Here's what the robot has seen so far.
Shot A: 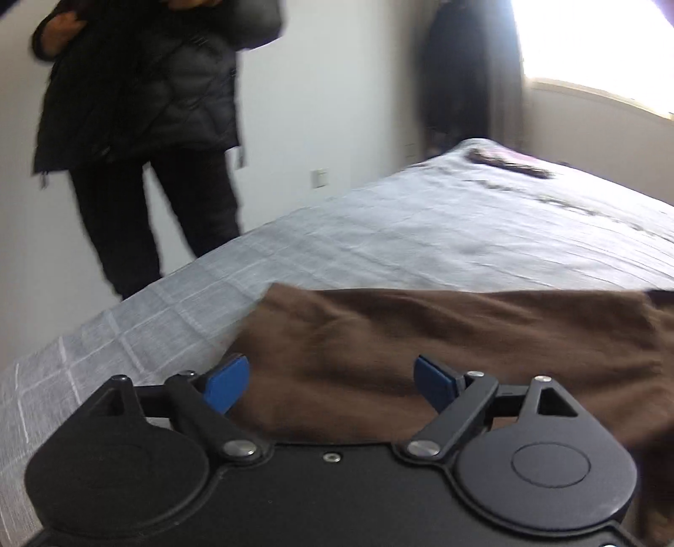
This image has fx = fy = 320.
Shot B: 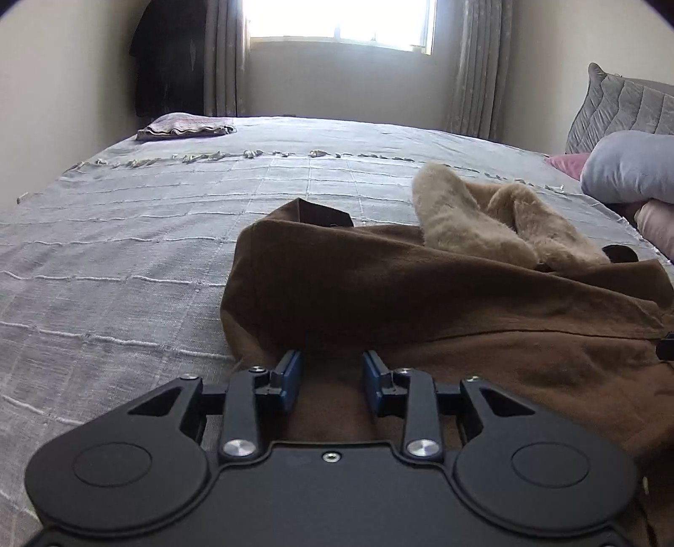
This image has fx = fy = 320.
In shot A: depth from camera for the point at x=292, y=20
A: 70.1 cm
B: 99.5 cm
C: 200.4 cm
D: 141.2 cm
B
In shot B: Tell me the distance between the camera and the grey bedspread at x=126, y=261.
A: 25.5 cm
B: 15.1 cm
A
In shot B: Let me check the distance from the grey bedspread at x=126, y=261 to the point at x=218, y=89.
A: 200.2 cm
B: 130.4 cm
A
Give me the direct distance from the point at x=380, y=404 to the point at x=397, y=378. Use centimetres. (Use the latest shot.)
1.1 cm
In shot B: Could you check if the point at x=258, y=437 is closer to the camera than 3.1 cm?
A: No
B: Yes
A
